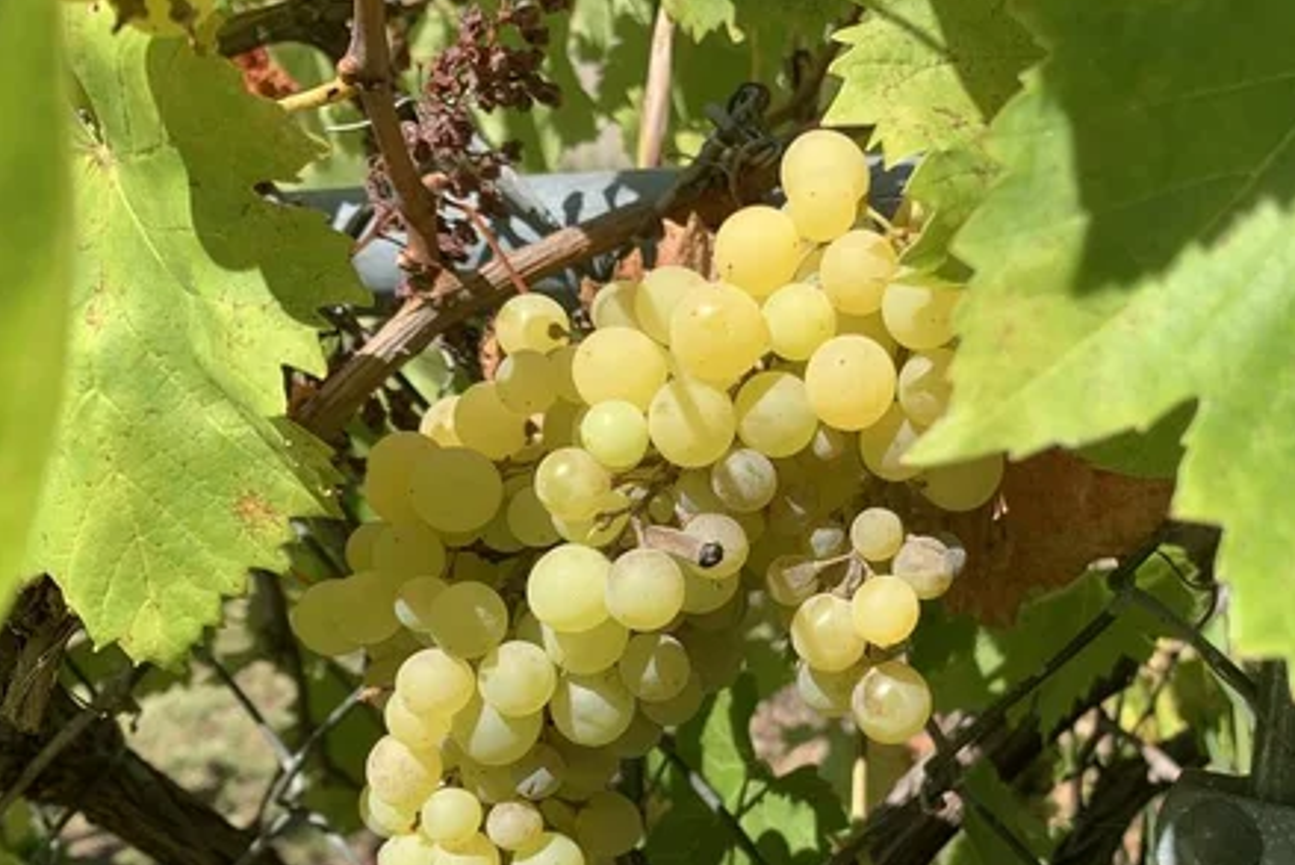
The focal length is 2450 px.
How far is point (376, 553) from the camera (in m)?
0.48
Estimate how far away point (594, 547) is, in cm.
45.7
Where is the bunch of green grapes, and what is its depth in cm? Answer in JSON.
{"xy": [629, 568], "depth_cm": 44.4}
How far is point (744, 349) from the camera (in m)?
0.44
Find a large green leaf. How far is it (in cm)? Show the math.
Pixel: (184, 343)
Opposite edges: (172, 656), (190, 48)
Size in the image = √((190 - 172)² + (656 - 48)²) = 608 px
Real size ≈ 11.4 cm
Distance from the camera = focal length · real size / size in the image = 2450 · 11.4 / 608 = 45.9 cm
